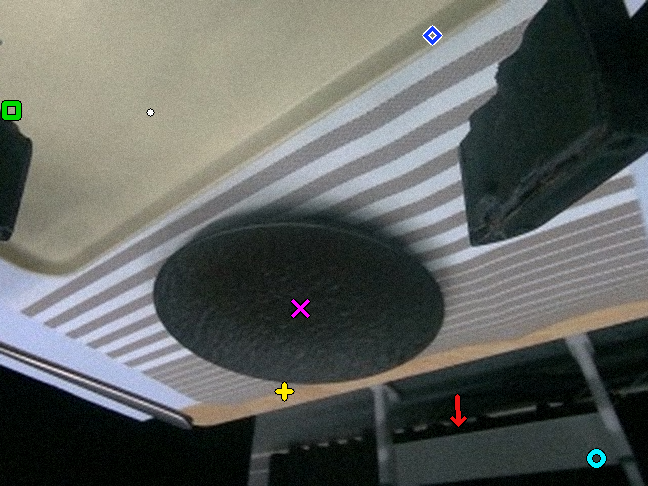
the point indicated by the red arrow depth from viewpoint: 208.7 centimetres.
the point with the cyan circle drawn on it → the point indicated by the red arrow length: 78.2 centimetres.
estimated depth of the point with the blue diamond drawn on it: 18.2 centimetres.
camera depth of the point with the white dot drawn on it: 21.8 centimetres.
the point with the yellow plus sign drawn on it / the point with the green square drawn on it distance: 40.5 centimetres.
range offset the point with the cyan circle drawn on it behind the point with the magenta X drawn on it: 101.6 centimetres.
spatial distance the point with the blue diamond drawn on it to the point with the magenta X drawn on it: 21.6 centimetres.
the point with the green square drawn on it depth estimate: 21.7 centimetres.
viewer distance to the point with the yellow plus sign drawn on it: 51.7 centimetres.
